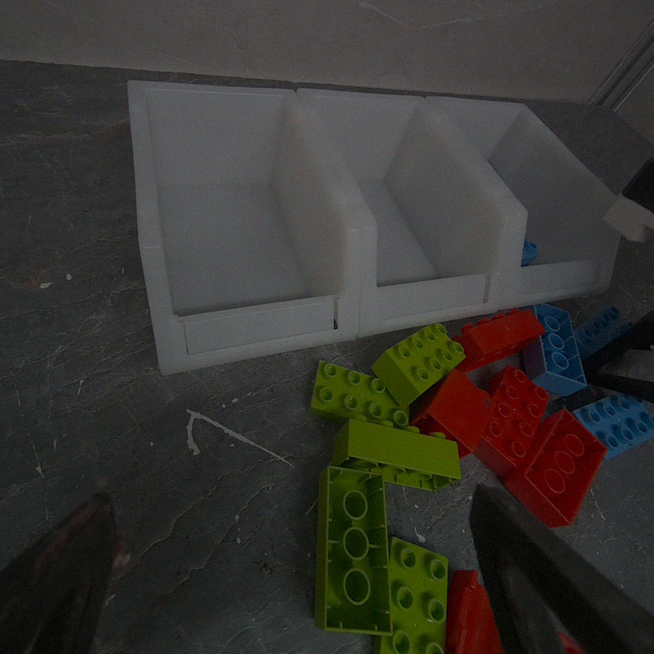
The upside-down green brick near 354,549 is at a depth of 7 inches.
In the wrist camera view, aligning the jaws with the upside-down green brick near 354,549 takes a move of 1 inch right and 4 inches down.
